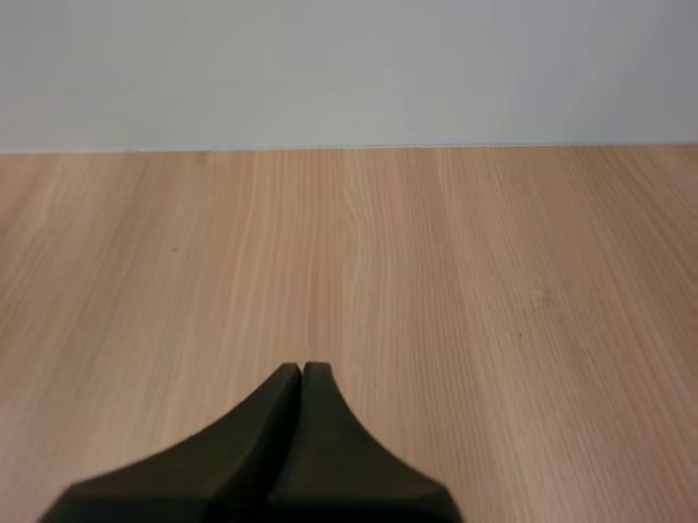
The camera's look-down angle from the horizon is 52 degrees.
